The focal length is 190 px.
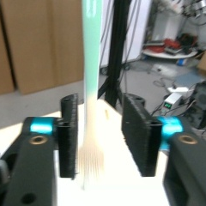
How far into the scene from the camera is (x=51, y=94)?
187.8 centimetres

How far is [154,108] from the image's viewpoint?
6.186 ft

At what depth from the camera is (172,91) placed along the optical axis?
208.5 centimetres

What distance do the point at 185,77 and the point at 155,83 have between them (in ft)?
1.50

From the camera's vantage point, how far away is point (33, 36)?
1.58 m

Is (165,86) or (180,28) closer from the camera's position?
(165,86)

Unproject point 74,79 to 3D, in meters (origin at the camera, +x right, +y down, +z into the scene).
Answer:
(-0.321, -0.268, 2.097)

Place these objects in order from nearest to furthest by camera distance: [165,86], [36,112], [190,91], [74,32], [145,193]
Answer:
[145,193] → [36,112] → [74,32] → [190,91] → [165,86]

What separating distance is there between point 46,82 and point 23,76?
254 mm

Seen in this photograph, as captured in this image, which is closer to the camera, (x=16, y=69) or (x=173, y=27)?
(x=16, y=69)

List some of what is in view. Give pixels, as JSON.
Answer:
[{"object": "brush", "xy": [91, 64]}]

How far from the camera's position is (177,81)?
2.40 meters

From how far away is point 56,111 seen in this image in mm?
1666

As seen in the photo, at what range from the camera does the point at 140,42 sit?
2564 millimetres

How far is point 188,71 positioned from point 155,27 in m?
0.87

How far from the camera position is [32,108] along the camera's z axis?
166.4 cm

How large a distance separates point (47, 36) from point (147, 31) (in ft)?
5.66

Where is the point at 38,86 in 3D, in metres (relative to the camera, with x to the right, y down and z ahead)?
(-0.673, -0.174, 1.867)
